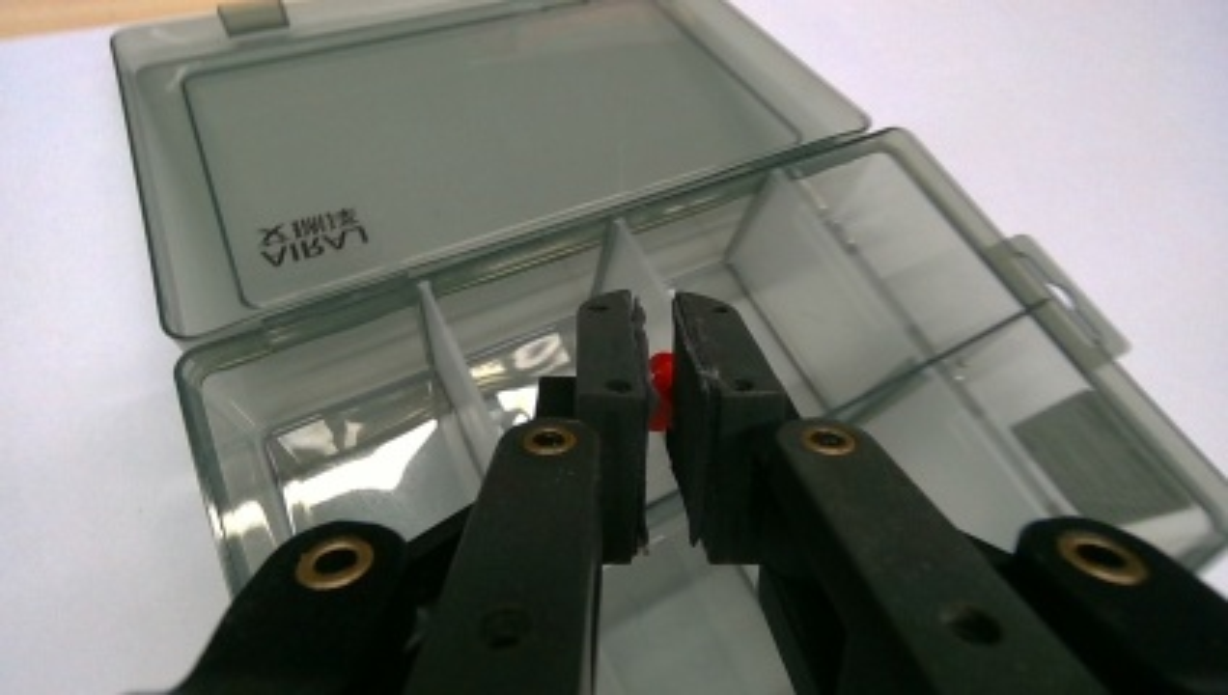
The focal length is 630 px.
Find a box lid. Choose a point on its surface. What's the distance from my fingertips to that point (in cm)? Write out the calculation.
Where the fingertips would meet: at (670, 358), depth ≈ 11.2 cm
Box lid: at (363, 152), depth ≈ 18.9 cm
Forward = object depth - fingertip depth = 18.9 - 11.2 = 7.7 cm
Right of the fingertips ≈ -8.6 cm
Down from the fingertips ≈ -6.1 cm
Straight-line distance = √(forward² + right² + down²) = √(7.7² + (-8.6)² + (-6.1)²) = 13.1 cm
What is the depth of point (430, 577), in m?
0.067
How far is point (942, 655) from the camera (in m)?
0.047
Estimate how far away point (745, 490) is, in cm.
8.1
